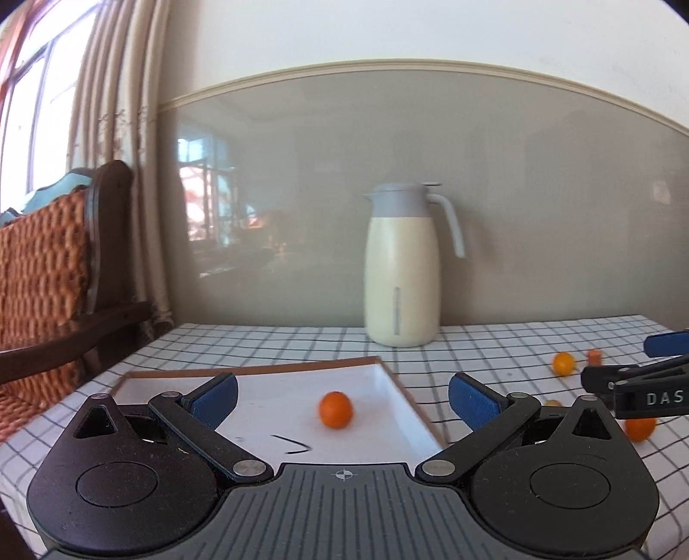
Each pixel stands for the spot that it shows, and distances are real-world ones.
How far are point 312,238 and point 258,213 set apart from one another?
0.436 ft

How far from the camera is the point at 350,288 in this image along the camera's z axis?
0.666m

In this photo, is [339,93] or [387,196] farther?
[339,93]

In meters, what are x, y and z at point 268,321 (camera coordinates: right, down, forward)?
(-0.167, 0.054, 0.705)

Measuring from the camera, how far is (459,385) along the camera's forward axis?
123 millimetres

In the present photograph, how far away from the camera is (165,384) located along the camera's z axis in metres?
0.347

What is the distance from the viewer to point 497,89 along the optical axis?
20.88 inches

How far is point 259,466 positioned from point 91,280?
69.7cm

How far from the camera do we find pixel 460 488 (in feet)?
0.190

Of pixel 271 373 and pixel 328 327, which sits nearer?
pixel 271 373

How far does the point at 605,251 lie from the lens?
1.869 feet

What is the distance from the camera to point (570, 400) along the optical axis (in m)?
0.315

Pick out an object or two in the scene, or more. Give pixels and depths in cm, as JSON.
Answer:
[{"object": "small orange fruit", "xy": [336, 409], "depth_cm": 31.0}]

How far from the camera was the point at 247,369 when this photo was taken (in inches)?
14.60

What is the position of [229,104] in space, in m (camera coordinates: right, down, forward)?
(-0.260, -0.439, 0.607)

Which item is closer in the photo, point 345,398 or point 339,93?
point 345,398

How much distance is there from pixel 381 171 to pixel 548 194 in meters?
0.371

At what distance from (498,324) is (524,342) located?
5.33 inches
